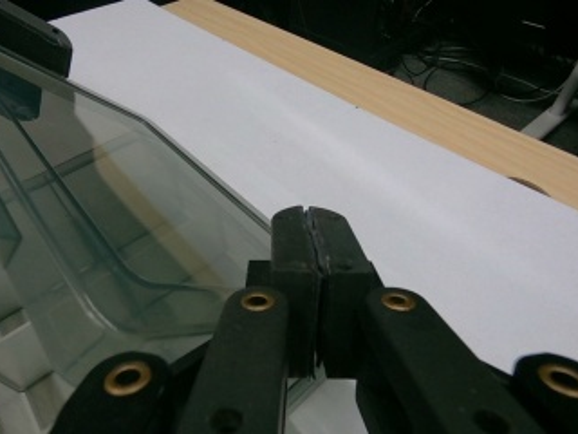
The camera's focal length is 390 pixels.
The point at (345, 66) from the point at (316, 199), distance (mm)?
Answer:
238 mm or so.
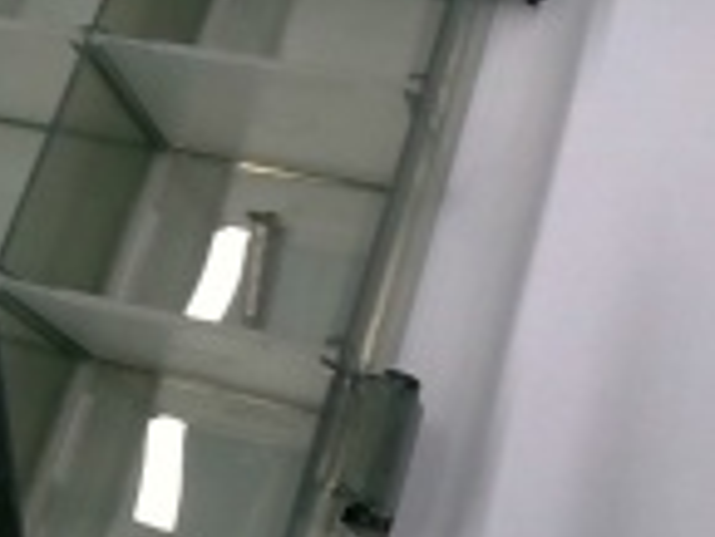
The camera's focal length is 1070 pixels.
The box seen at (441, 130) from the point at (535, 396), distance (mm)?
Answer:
53 mm or so.
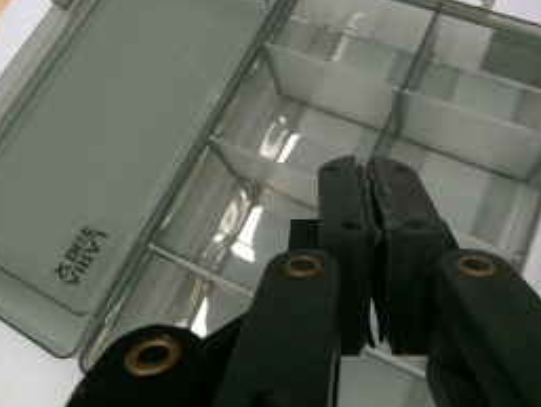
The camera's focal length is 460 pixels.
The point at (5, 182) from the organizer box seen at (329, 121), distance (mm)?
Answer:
168 mm or so.
